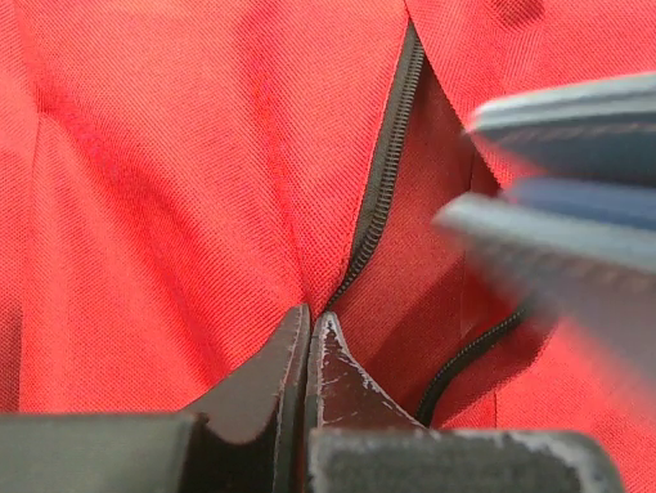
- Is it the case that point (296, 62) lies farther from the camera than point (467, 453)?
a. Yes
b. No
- a.
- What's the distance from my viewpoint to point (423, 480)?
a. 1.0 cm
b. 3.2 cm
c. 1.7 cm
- b.
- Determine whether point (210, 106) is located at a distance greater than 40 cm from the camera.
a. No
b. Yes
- a.
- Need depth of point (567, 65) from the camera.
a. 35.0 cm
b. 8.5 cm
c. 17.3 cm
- c.
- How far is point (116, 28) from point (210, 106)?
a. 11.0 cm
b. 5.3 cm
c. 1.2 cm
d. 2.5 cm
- b.
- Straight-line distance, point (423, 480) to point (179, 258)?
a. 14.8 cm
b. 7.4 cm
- a.
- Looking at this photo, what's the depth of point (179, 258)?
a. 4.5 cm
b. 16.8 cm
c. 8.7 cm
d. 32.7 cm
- b.
